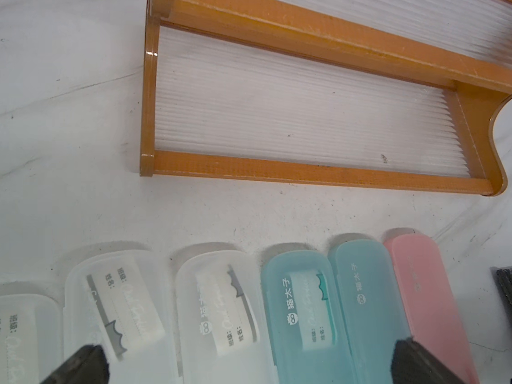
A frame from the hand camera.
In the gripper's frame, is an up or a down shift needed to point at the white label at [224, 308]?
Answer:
Down.
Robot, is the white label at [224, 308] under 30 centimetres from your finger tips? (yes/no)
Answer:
Yes.
